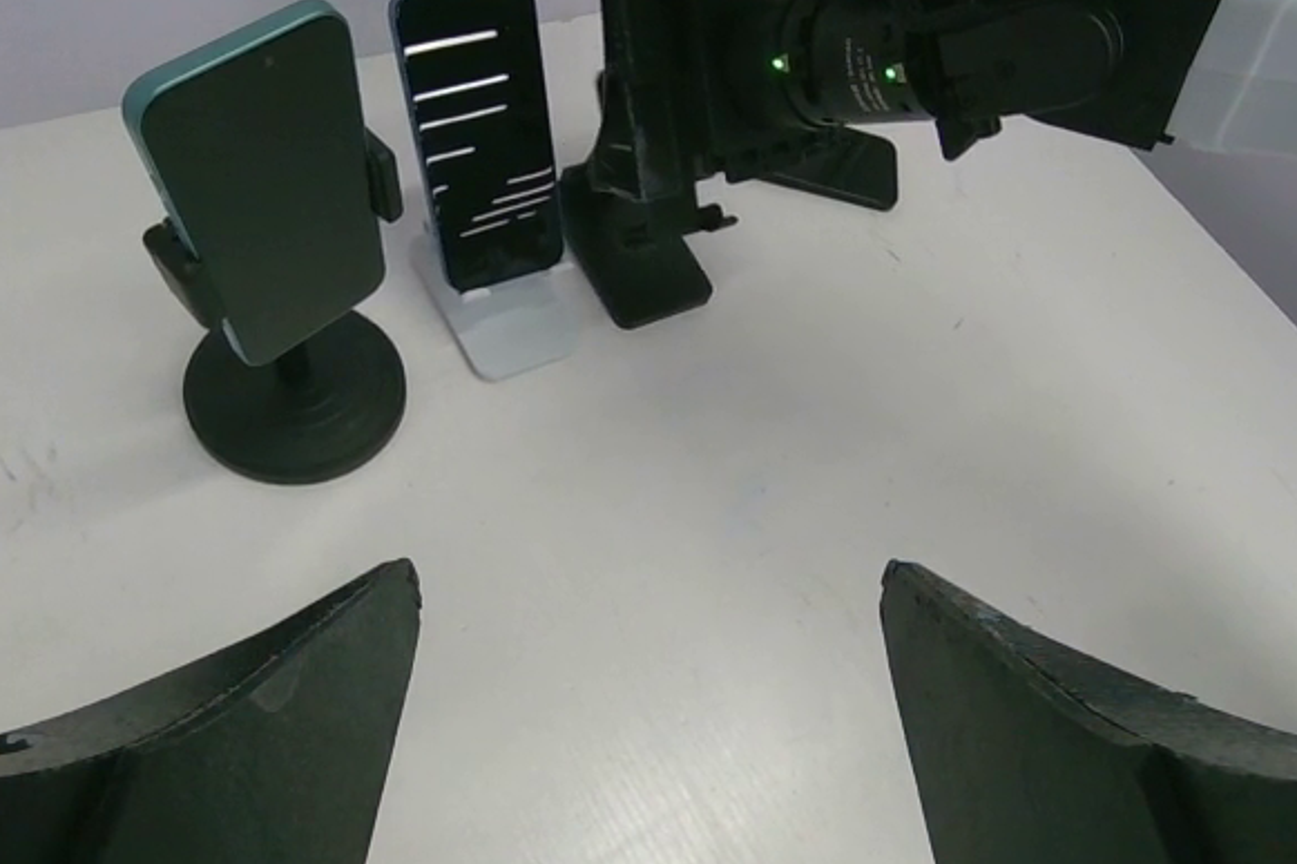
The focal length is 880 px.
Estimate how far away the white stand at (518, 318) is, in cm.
52.0
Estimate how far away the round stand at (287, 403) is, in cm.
43.4
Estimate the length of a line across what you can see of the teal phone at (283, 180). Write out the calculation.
Physical span ≈ 7.2 cm
Endpoints: (175, 231), (365, 143)
Span in pixels = √((365 − 175)² + (231 − 143)²) = 209 px
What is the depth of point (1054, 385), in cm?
59.7
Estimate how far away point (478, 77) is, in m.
0.41
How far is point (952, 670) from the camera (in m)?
0.11
